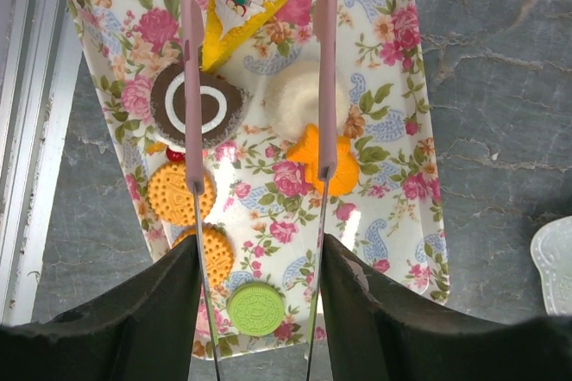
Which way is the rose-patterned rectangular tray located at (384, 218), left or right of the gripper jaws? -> Right.
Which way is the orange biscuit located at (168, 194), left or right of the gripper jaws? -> Left.
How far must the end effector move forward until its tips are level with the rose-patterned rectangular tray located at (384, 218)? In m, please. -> Roughly 0.083 metres.
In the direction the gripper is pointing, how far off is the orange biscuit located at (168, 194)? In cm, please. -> Roughly 8.9 centimetres.
